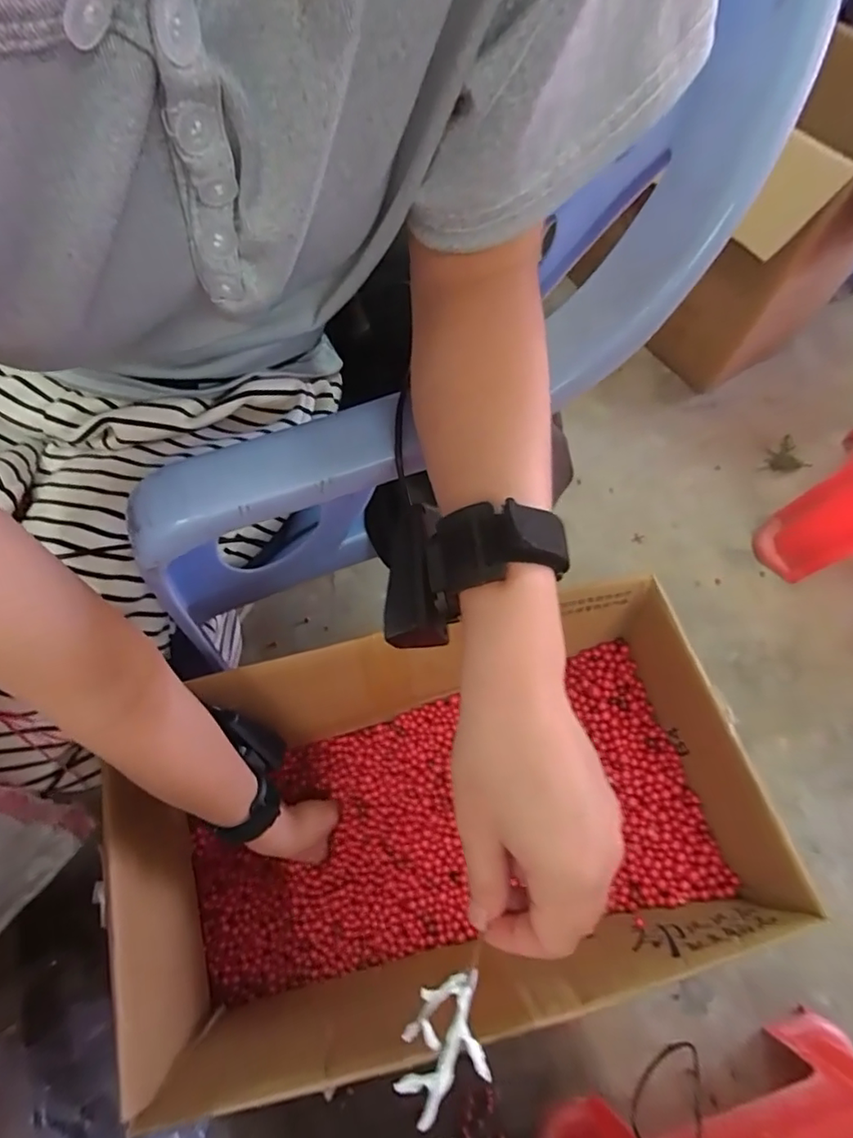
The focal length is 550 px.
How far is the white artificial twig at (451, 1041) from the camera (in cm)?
22.4
